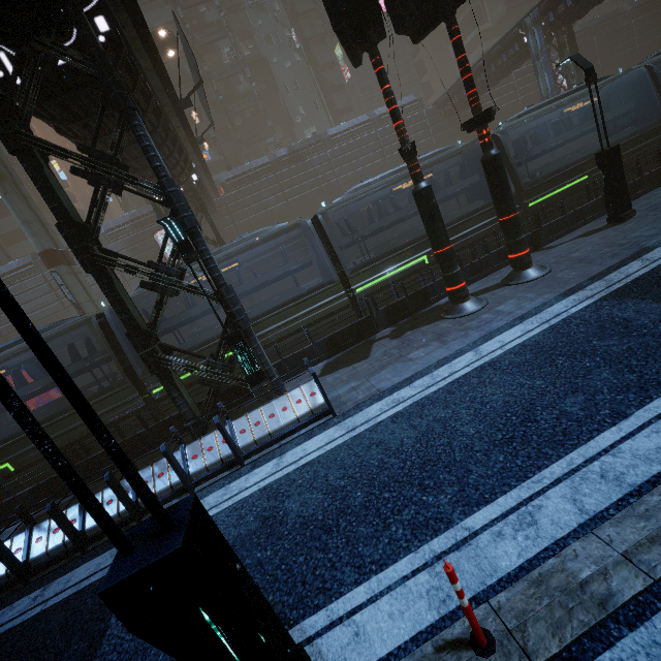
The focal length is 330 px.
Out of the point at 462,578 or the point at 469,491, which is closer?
the point at 462,578

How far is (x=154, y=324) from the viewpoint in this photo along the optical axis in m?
8.91

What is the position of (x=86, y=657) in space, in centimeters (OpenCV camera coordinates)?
(-333, 446, 451)

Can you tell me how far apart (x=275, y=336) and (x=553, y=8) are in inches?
1188

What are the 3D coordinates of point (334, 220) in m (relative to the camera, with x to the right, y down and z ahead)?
(0.39, -12.01, 36.09)

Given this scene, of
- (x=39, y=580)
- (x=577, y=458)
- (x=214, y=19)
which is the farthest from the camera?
(x=214, y=19)

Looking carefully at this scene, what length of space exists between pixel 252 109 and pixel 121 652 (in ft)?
178

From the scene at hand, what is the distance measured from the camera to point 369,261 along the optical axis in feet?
50.8

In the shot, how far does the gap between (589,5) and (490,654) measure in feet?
113

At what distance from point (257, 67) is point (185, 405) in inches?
2052

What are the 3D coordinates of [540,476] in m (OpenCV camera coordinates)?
(2.60, 1.81, 4.08)

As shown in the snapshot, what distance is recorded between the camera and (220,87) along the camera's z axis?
42625 mm

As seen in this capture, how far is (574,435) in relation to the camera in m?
4.41

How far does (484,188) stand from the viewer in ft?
49.0

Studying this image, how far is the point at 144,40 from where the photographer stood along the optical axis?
11.1m

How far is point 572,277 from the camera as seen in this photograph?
9055mm

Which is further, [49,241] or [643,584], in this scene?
[49,241]

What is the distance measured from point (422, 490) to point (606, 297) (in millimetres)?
6222

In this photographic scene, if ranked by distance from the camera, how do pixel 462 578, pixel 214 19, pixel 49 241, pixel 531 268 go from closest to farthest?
pixel 462 578, pixel 531 268, pixel 49 241, pixel 214 19

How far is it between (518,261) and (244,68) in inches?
1821

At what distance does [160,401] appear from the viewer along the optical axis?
11938 millimetres

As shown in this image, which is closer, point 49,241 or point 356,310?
point 356,310

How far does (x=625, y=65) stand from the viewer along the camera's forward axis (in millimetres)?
41219
